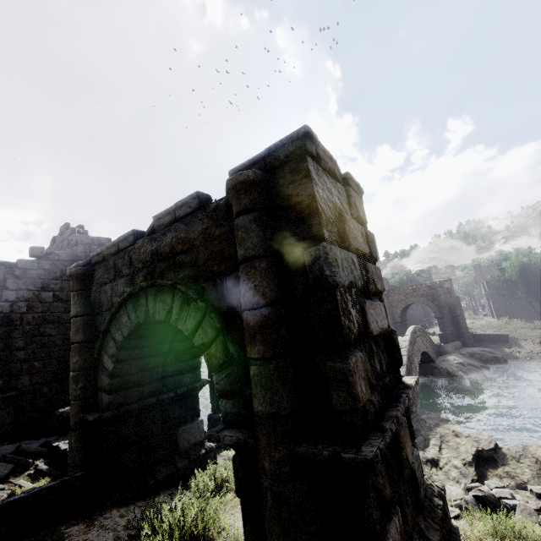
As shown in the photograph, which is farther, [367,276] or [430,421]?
[430,421]

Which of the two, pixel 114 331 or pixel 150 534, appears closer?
pixel 150 534

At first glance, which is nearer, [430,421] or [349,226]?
[349,226]

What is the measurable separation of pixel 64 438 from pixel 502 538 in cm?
1162

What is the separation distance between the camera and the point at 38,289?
32.8ft

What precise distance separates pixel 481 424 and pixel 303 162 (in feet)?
57.8

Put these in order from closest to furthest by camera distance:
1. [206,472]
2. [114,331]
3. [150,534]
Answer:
[150,534], [114,331], [206,472]

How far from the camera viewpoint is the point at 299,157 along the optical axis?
139 inches

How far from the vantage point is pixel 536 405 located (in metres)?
15.7

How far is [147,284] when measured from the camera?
517cm

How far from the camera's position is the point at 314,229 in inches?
130

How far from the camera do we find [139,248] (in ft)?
18.5

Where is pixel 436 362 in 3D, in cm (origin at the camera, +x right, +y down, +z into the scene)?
(1242, 686, 2022)

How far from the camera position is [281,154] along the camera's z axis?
364 cm

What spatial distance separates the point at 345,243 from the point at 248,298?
1.58 metres

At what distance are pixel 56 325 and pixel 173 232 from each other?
855 centimetres

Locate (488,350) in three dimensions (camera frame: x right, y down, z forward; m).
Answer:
(17.74, 6.51, 22.05)

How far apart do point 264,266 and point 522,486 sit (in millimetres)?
9335

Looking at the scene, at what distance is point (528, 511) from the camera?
5.44 m

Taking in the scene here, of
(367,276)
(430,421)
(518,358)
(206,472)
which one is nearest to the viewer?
(367,276)

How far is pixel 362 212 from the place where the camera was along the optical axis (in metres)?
4.96

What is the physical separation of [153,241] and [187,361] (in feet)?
12.5

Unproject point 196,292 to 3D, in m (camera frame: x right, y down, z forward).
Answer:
(-1.23, 0.37, 4.50)
